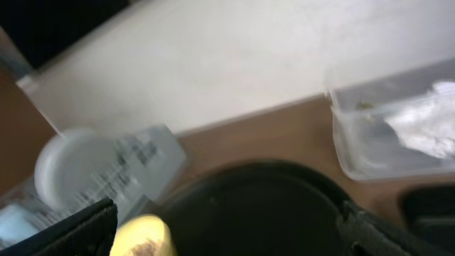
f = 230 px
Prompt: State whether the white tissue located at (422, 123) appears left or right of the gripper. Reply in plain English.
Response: I'm going with right.

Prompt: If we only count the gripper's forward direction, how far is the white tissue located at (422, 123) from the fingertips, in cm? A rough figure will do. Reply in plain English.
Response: The white tissue located at (422, 123) is 18 cm ahead.

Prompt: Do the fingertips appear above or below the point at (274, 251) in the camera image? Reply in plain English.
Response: In the camera image, the fingertips are above the point at (274, 251).

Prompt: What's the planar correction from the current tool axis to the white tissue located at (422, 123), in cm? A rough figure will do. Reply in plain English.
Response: To center the white tissue located at (422, 123) on the tool axis, the gripper moves 23 cm to the right and 4 cm down.

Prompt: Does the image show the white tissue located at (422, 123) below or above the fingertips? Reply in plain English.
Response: In the image, the white tissue located at (422, 123) is above the fingertips.

